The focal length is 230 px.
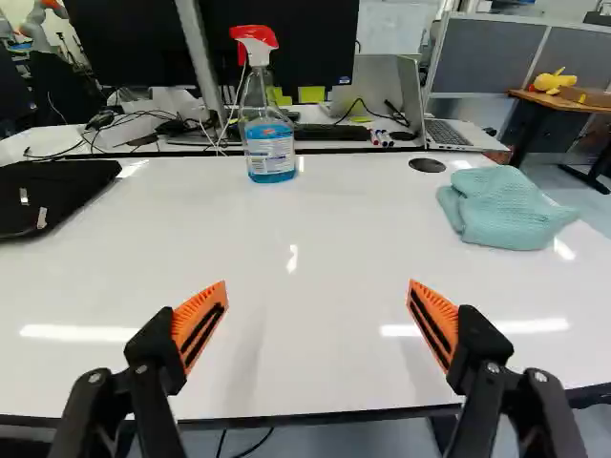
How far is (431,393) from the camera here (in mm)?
199

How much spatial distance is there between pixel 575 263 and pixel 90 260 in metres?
0.705

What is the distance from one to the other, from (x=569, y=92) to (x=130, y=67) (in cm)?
249.9

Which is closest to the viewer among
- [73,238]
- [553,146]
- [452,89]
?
[73,238]

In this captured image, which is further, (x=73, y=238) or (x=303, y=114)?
(x=303, y=114)

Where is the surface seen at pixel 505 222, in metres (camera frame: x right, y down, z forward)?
(0.292, -0.022, 0.346)

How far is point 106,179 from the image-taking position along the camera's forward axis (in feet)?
1.559

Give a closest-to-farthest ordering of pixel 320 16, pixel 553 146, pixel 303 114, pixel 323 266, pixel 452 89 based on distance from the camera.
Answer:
pixel 323 266, pixel 320 16, pixel 303 114, pixel 452 89, pixel 553 146

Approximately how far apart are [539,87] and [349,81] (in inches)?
72.58

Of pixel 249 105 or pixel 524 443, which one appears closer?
pixel 524 443

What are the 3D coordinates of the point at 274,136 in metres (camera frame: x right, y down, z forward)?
(-0.080, -0.201, 0.455)

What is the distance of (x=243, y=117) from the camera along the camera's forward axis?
43.1cm

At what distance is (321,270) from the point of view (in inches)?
12.17

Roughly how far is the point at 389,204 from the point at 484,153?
43.6 cm

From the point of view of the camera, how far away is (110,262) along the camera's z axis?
322 mm

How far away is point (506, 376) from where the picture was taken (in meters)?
0.102

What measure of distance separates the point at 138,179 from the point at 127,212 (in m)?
0.144

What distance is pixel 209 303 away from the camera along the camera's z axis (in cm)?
15.5

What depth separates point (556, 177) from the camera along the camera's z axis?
221.2 cm

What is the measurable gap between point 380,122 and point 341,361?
0.897 m

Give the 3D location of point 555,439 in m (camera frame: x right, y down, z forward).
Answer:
(0.086, 0.072, 0.076)

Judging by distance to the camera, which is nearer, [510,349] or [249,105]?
[510,349]

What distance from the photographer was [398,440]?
0.706 m
